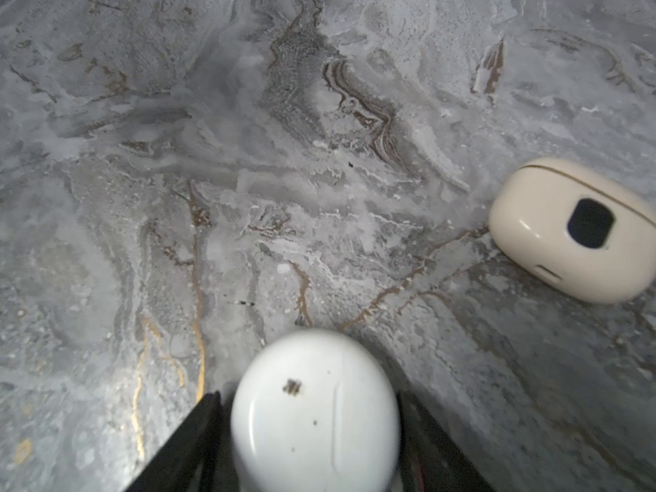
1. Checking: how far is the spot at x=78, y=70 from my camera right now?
About 15.9 centimetres.
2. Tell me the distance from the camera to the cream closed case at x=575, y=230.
About 10.7 centimetres.
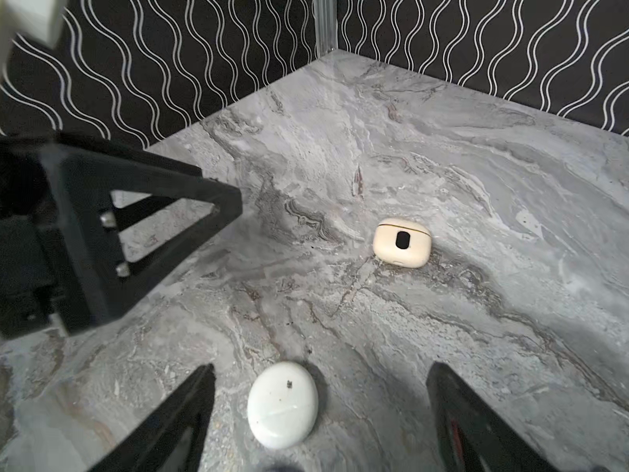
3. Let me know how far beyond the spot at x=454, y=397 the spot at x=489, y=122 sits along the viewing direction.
About 29.3 centimetres.
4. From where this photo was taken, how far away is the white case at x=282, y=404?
About 18.0 centimetres.
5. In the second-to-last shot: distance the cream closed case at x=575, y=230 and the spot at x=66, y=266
About 19.3 centimetres.
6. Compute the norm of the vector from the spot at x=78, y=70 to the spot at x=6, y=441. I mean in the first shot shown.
About 17.5 centimetres.
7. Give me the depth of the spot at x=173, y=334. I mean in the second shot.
About 23.7 centimetres.
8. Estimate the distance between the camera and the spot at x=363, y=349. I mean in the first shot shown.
About 9.2 centimetres.
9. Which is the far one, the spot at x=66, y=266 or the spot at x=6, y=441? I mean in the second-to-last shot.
The spot at x=66, y=266.
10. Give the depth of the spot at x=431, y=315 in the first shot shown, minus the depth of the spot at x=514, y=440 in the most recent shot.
5.4 centimetres.
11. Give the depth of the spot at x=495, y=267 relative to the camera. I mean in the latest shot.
About 24.5 centimetres.
